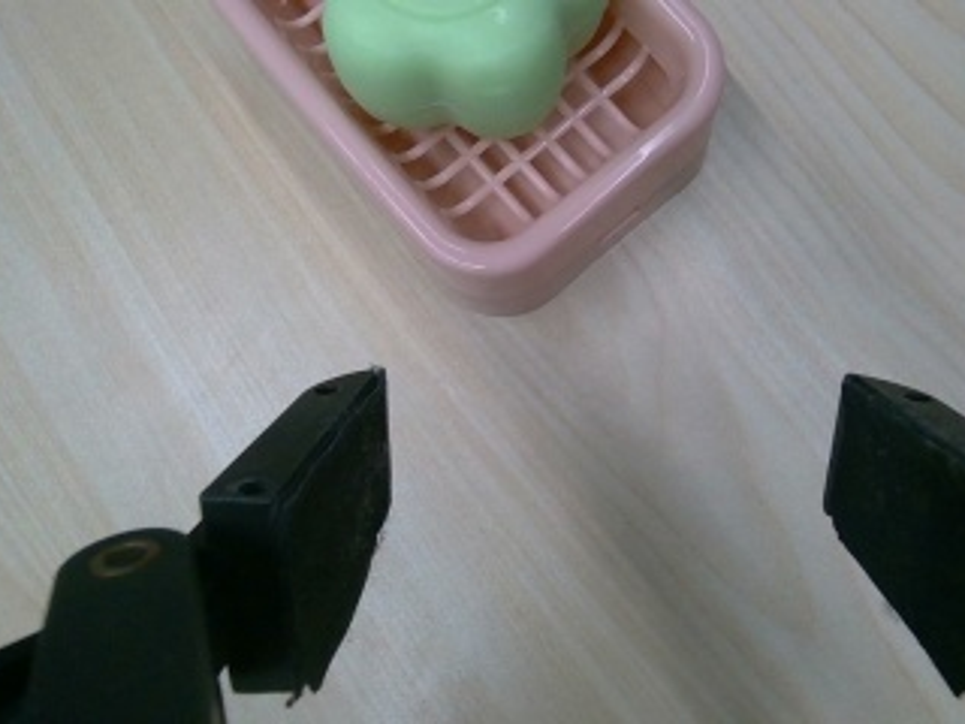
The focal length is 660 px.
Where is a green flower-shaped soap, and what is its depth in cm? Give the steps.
Pixel: (459, 55)
Endpoints: (336, 70), (565, 70)
Size in the image = 565 − 336 = 229 px
Physical size ≈ 4.9 cm
Depth = focal length × physical size ÷ size in the image = 660 × 4.9 ÷ 229 = 14.1 cm
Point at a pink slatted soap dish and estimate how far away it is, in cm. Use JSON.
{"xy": [601, 185], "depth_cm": 14.6}
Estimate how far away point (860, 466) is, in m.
0.09
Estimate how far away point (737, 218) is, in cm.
17.6
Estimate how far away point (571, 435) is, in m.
0.17
